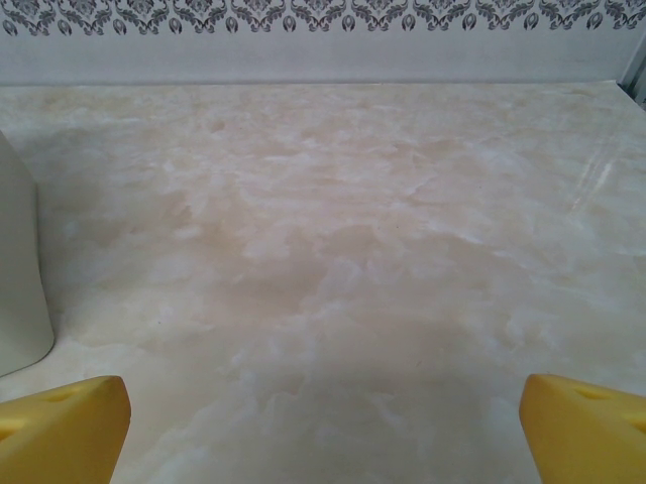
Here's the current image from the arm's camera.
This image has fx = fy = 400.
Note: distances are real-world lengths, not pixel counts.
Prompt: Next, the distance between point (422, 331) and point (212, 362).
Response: It's about 0.104 m.

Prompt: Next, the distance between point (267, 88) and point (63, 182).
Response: It's about 0.203 m.

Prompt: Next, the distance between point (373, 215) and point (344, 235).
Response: It's about 0.027 m.

